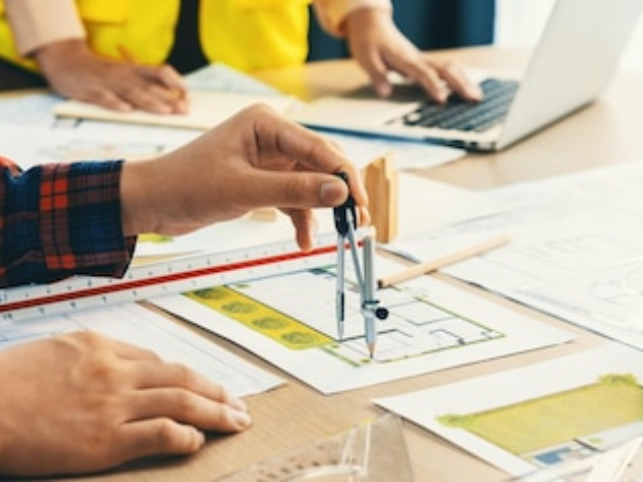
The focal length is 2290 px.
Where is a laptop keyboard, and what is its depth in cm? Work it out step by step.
Position in the image: (466, 110)
Endpoints: (401, 123), (515, 92)
Span in the image = sqrt((515 - 401)^2 + (123 - 92)^2) = 118 px
Actual span: about 10.6 cm
Distance = focal length * actual span / span in the image = 2290 * 10.6 / 118 = 205.7 cm
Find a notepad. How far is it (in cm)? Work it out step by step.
Position in the image: (192, 118)
Endpoints: (53, 112), (300, 102)
Span in the image = sqrt((300 - 53)^2 + (112 - 102)^2) = 247 px
Actual span: about 22.1 cm
Distance = focal length * actual span / span in the image = 2290 * 22.1 / 247 = 204.9 cm
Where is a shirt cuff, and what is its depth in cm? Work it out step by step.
Position in the image: (84, 220)
Endpoints: (74, 163), (94, 275)
Span in the image = sqrt((94 - 74)^2 + (275 - 163)^2) = 114 px
Actual span: about 7.6 cm
Distance = focal length * actual span / span in the image = 2290 * 7.6 / 114 = 152.7 cm
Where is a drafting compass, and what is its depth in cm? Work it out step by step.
Position in the image: (359, 269)
Endpoints: (342, 173), (371, 356)
Span in the image = sqrt((371 - 342)^2 + (356 - 173)^2) = 185 px
Actual span: about 11.9 cm
Distance = focal length * actual span / span in the image = 2290 * 11.9 / 185 = 147.3 cm
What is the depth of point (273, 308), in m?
1.534
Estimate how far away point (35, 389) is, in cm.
131.0
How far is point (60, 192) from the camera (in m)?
1.546
